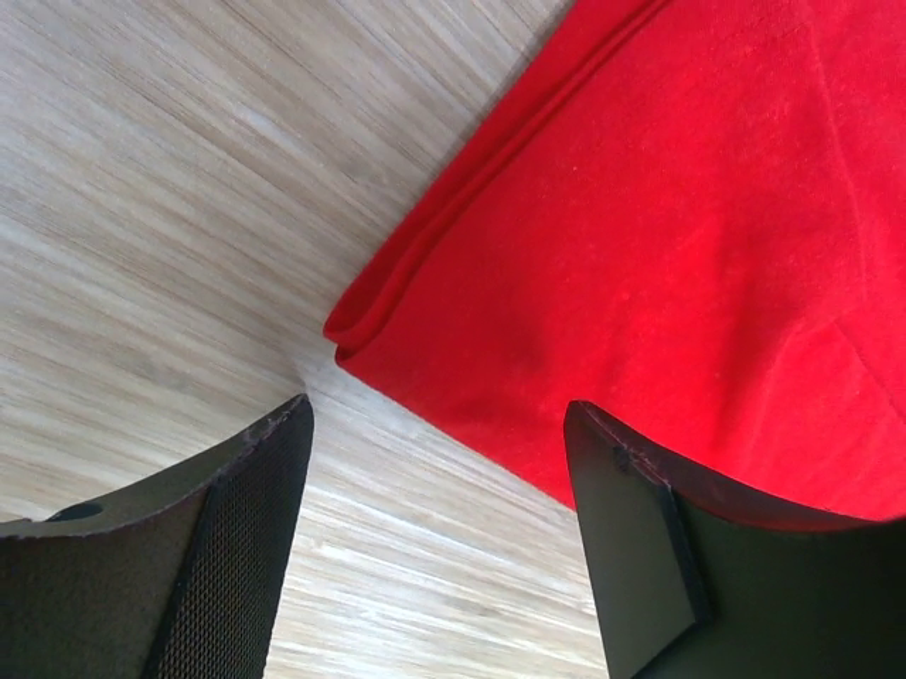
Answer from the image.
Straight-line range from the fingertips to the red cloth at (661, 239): 0.081 meters.
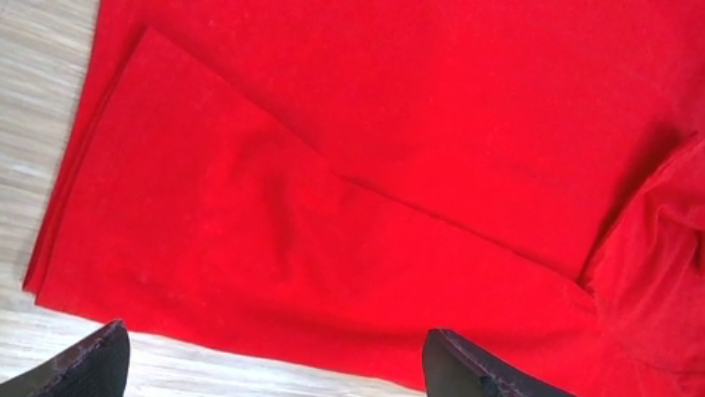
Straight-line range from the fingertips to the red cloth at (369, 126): 0.217 meters.
